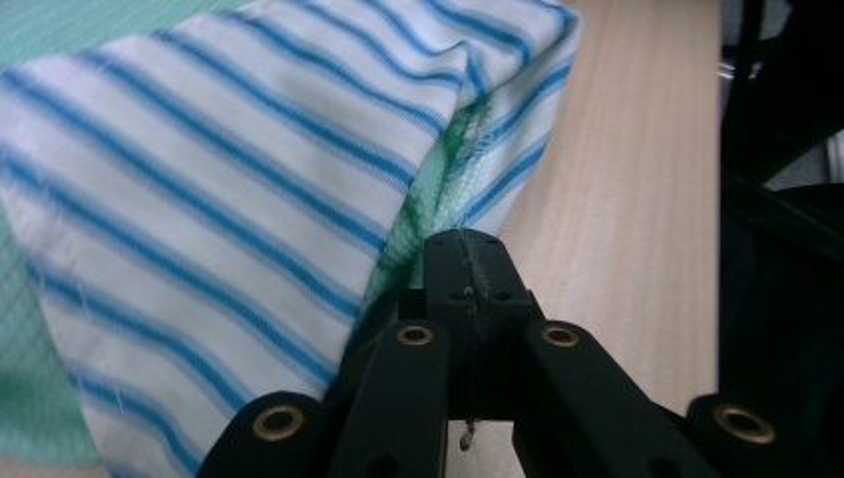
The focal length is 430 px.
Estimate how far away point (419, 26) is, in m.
0.152
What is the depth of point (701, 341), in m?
0.131
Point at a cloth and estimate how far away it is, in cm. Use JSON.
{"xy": [200, 198], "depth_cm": 11.9}
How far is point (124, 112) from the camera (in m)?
0.125
